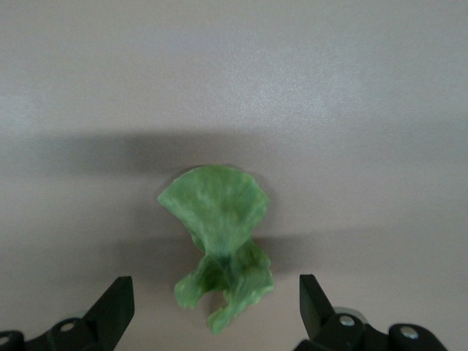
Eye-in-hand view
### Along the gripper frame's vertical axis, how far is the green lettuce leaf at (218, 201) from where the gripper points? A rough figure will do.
4cm up

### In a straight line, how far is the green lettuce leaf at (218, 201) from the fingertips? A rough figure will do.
Around 6cm

